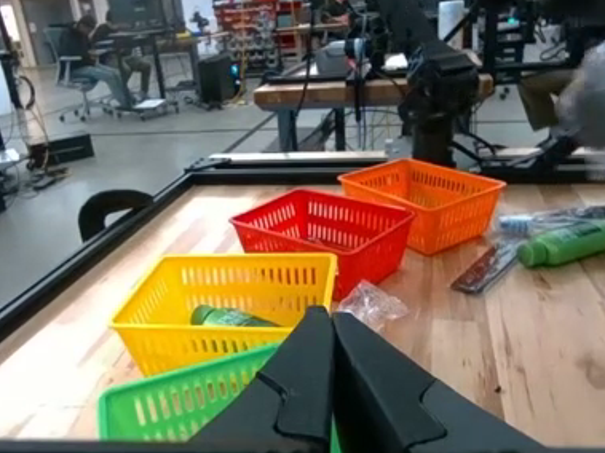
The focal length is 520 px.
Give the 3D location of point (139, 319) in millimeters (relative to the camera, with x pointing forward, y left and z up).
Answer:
(407, 131, -75)

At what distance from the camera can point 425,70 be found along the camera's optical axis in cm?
67.7

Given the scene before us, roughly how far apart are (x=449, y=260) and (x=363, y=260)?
121 mm

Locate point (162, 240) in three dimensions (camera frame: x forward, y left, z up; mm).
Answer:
(665, 183, -18)

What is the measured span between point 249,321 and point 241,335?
60 mm

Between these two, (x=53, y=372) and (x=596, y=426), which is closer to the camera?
(x=596, y=426)

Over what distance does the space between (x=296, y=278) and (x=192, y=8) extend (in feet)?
14.644

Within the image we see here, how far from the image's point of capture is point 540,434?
0.325 m

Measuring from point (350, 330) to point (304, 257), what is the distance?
13.76 inches

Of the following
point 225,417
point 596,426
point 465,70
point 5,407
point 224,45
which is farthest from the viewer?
point 224,45

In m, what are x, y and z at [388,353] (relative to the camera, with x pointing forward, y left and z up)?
(0.083, -0.014, -0.020)

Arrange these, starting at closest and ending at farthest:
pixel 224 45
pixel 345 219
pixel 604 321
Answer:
pixel 604 321, pixel 345 219, pixel 224 45

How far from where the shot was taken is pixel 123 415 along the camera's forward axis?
0.957 feet

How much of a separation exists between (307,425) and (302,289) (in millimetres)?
387

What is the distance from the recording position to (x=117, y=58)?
437.1 cm

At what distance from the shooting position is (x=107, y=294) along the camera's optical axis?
537 mm

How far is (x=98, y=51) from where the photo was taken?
4.309 metres

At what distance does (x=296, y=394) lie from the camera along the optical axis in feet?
0.224

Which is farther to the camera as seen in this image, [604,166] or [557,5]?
[604,166]

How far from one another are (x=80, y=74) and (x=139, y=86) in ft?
1.604

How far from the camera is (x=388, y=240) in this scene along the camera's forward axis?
0.501 meters

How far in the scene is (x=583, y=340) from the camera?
41.0 cm

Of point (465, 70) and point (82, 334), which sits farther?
point (465, 70)
